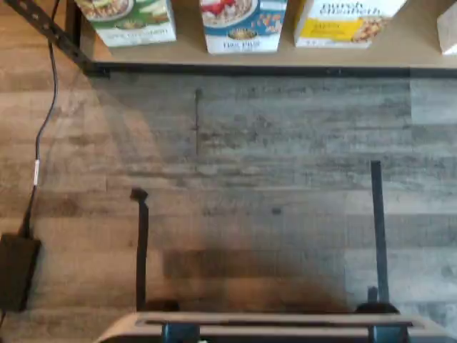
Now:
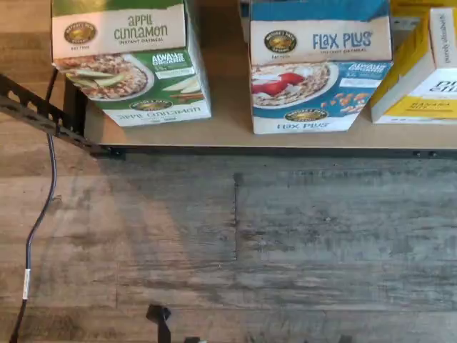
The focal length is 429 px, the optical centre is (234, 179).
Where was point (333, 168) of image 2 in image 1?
[270, 86]
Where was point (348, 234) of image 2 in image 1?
[280, 135]
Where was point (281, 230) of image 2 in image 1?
[231, 133]
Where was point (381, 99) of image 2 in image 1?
[297, 25]
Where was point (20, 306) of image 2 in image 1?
[31, 191]
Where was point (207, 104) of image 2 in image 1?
[172, 27]
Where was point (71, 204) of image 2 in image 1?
[69, 113]
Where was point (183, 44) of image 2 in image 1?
out of view
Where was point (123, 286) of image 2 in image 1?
[112, 176]
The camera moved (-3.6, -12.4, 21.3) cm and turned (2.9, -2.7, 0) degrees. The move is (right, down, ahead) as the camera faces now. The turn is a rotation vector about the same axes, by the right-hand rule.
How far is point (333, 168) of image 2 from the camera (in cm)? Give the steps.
Same point in image 1: (270, 86)
Lens distortion: small
With the camera's turn undone = (270, 86) rotated by (-2.9, 2.7, 0) degrees = (290, 108)
Parallax in y = 108 − 168 = -60 px
Pixels from centre = 108 − 179 = -71 px
Depth = (focal length × move down − pixels from centre × move ahead) / parallax = (429 × (-12.4) − (-71) × 21.3) / (-60) = (-5319.6 − (-1512.3)) / (-60) = -3807.3 / (-60) = 63.5 cm
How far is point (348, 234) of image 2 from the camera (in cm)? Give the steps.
Same point in image 1: (280, 135)
Lens distortion: small
With the camera's turn undone = (280, 135) rotated by (-2.9, 2.7, 0) degrees = (300, 157)
Parallax in y = 157 − 234 = -77 px
Pixels from centre = 157 − 179 = -22 px
Depth = (focal length × move down − pixels from centre × move ahead) / parallax = (429 × (-12.4) − (-22) × 21.3) / (-77) = (-5319.6 − (-468.6)) / (-77) = -4851 / (-77) = 63.0 cm
